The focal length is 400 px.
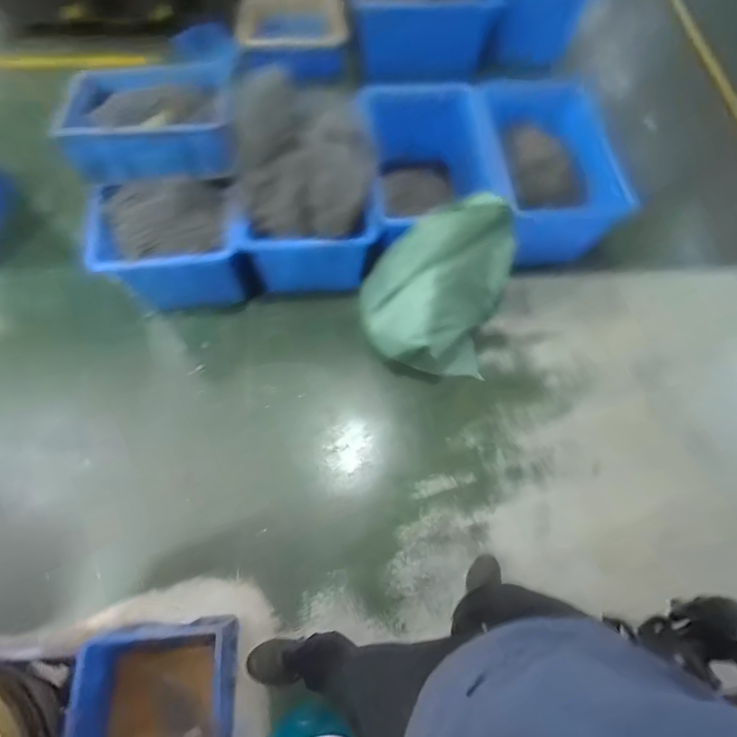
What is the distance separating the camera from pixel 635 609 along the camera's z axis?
0.830 m

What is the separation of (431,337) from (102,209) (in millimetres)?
1101

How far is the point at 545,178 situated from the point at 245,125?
1117mm

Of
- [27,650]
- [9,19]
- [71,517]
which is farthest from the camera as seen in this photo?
[9,19]

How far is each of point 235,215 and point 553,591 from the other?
148.6 centimetres

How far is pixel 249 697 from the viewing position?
112.1 cm

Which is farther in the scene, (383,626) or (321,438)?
(321,438)

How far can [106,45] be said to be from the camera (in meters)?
1.969

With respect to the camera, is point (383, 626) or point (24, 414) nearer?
point (383, 626)

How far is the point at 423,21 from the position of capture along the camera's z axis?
5.292 feet

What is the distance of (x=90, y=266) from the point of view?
4.116ft

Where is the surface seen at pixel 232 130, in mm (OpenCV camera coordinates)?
(-395, -690, 1152)

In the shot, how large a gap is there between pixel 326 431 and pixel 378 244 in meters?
0.654

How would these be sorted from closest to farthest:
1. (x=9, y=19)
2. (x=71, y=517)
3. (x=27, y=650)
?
(x=27, y=650) → (x=71, y=517) → (x=9, y=19)

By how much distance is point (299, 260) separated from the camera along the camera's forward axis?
1318 mm

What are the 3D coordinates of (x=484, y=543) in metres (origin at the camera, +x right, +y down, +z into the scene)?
(0.365, 0.549, 1.249)

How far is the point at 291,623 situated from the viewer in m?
1.171

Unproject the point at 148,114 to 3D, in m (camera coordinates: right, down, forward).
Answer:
(-0.622, -0.719, 1.125)

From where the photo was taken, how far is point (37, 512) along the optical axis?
1.236m

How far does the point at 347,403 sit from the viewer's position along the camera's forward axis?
1403 millimetres

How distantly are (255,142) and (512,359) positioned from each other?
1.121 m

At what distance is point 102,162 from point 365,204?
77.3 cm

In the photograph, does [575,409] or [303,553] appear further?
[575,409]
